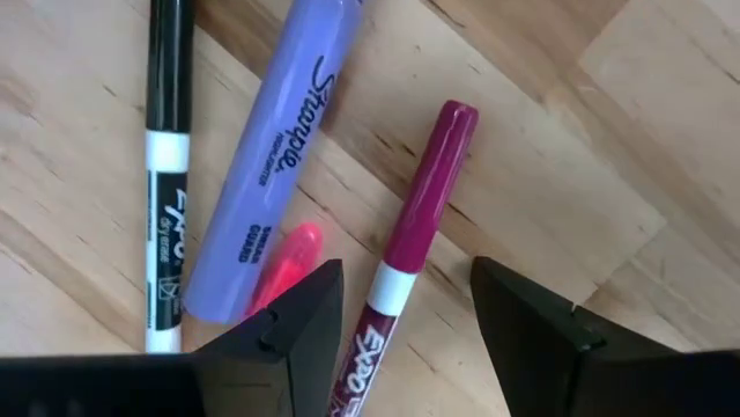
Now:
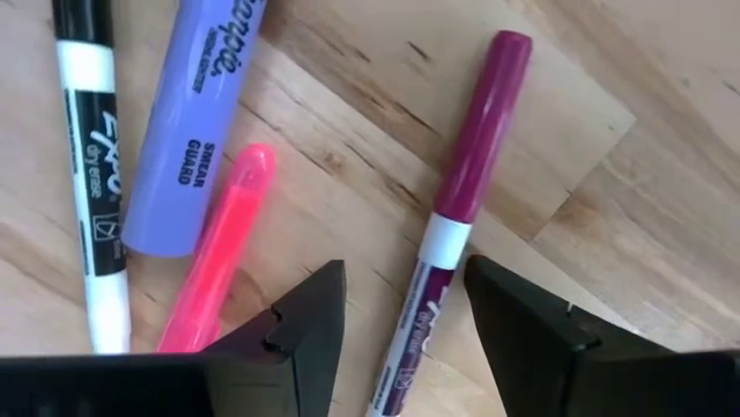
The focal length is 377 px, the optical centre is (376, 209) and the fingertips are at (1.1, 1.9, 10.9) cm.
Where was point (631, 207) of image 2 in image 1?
[661, 305]
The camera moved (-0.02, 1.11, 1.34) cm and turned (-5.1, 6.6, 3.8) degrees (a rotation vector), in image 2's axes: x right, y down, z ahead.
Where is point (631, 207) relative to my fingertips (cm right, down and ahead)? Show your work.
Match in image 1: (661, 305)
Lens distortion: small
With the camera's turn undone = (661, 305) rotated by (5.1, -6.6, -3.8) degrees = (598, 248)
Shift in y = 248 - 207 = 41 px
Pixels from centre = 248 - 209 = 39 px
Depth = (focal length × move down - pixels from centre × move ahead) / shift = (377 × 1.11 - 39 × 1.34) / 41 = (418.47 - 52.26) / 41 = 366.21 / 41 = 8.9 cm
Right of the camera = (x - centre x) × depth / focal length = (631 - 376) × 8.9 / 377 = 6.0 cm
Down from the camera = (y - centre y) × depth / focal length = (207 - 209) × 8.9 / 377 = 0.0 cm
From the fingertips = (right, down, depth) - fingertips = (6.0, 0.0, 8.9) - (1.1, 1.9, 10.9) = (4.9, -1.9, -2.0) cm
Would closing now pinch that exact spot? no
